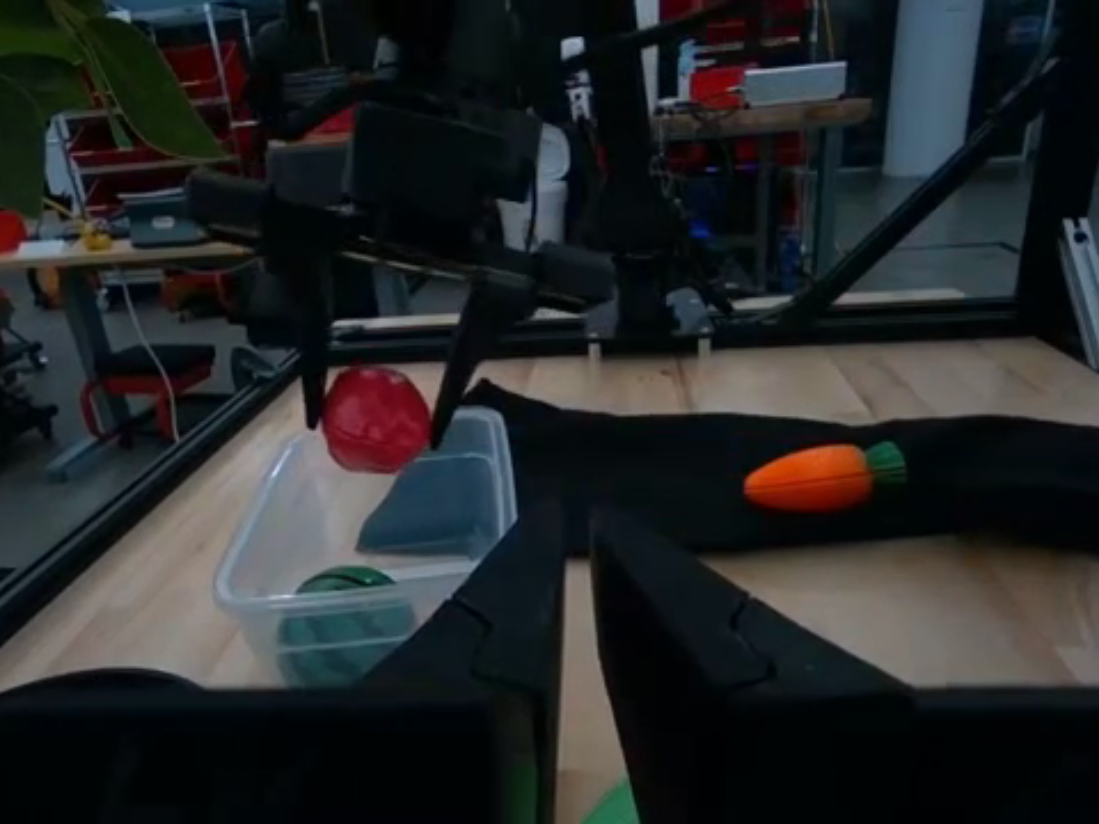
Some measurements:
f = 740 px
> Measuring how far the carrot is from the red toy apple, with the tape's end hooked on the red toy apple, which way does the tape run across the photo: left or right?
right
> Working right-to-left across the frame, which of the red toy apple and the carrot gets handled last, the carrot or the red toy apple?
the red toy apple
